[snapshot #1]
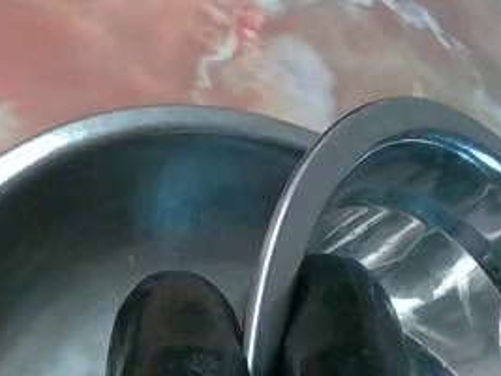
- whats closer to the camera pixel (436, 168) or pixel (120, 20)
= pixel (436, 168)
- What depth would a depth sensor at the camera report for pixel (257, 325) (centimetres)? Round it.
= 9
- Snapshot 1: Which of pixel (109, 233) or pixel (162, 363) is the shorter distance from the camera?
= pixel (162, 363)
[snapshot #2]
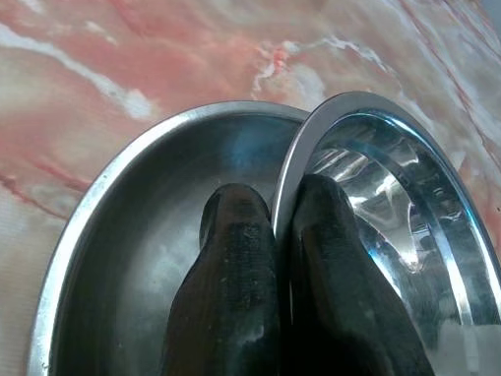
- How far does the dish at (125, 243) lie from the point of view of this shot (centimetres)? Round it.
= 13
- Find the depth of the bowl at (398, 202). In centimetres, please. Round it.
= 18
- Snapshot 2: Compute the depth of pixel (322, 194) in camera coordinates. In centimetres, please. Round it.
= 9
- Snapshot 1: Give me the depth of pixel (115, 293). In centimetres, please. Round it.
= 16
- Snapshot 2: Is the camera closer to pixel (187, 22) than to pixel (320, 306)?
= No
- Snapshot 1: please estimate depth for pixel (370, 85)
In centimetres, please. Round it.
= 29
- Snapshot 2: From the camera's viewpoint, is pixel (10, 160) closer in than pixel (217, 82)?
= Yes
